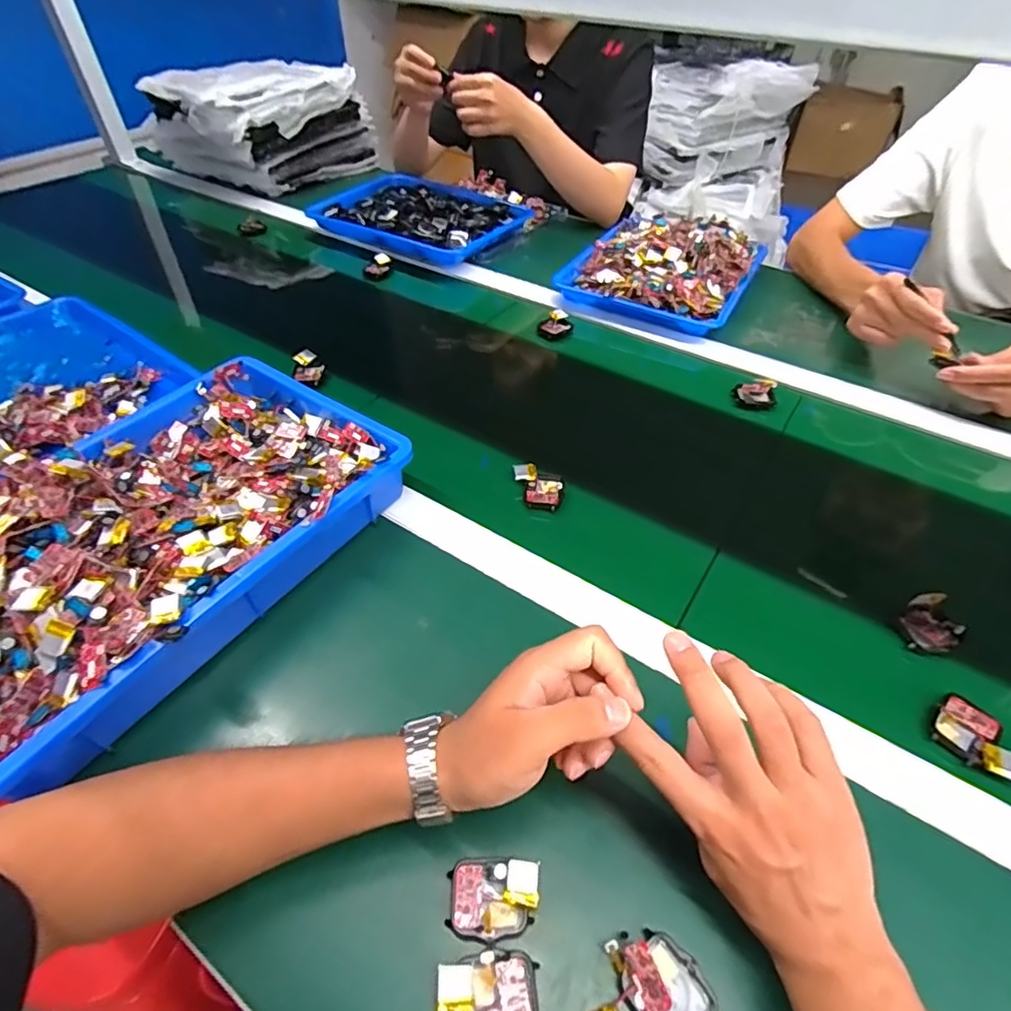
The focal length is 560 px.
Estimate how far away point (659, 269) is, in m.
0.816
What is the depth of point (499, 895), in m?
0.312
